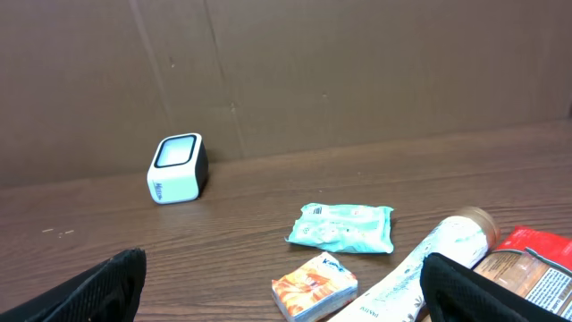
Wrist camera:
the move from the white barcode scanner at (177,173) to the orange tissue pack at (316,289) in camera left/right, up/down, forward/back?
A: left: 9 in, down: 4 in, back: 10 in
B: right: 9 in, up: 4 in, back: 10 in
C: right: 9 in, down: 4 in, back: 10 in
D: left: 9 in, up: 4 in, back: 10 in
C
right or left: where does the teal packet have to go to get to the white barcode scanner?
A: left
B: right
A
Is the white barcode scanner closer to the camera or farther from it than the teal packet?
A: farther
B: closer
A
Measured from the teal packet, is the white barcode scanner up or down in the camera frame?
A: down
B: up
B
